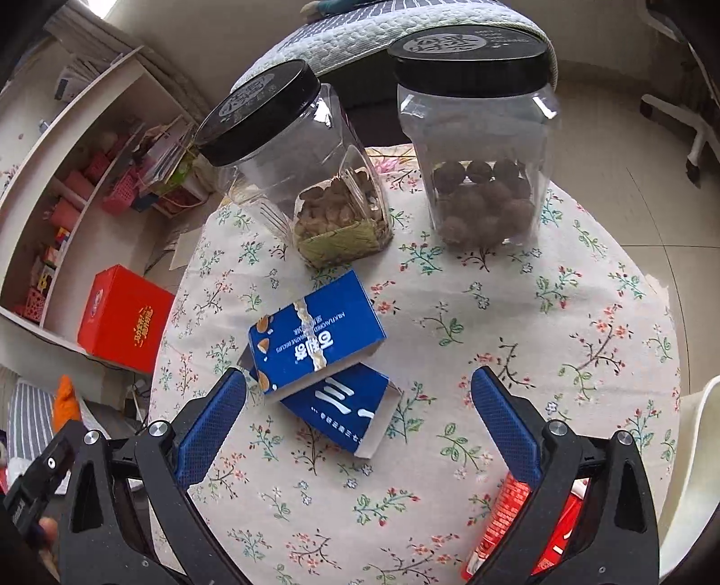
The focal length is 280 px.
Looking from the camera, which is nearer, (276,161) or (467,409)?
(276,161)

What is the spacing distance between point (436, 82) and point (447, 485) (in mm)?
242

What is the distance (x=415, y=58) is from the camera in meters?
0.10

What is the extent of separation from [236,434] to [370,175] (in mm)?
271

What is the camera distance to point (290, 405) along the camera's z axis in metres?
0.18

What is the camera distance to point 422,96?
11.2 centimetres

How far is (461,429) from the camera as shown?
168 millimetres

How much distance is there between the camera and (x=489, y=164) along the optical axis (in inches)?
5.39

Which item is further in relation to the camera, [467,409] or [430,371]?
[430,371]

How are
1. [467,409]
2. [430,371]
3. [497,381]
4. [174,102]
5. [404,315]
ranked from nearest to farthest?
[497,381], [467,409], [430,371], [404,315], [174,102]

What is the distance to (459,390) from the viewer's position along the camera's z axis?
0.18m

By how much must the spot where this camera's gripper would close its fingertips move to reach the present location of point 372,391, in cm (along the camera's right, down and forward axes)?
(0.7, 2.3, 3.4)

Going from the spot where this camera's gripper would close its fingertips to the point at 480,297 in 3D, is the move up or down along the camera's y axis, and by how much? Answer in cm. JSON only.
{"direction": "up", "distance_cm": 3.4}

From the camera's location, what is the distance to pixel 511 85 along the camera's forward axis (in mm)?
87

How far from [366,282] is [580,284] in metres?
0.18

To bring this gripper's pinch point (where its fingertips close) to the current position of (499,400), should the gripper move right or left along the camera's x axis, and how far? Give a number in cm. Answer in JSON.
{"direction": "right", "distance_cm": 4.7}

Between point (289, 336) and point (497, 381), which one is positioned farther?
point (289, 336)

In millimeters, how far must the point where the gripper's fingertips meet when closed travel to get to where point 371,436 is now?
74

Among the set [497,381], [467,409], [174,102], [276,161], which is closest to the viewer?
[497,381]

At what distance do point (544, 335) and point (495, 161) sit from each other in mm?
125

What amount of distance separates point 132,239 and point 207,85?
2.519 feet

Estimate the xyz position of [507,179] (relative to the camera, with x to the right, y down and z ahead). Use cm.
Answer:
(9.2, -7.2, 14.6)

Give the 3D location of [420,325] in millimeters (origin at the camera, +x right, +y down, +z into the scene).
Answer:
(46, 23, 207)

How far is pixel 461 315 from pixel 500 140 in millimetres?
126

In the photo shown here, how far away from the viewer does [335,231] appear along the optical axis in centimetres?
21.7

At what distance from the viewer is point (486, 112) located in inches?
4.09

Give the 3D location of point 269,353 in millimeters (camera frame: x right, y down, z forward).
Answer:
(-62, 40, 179)
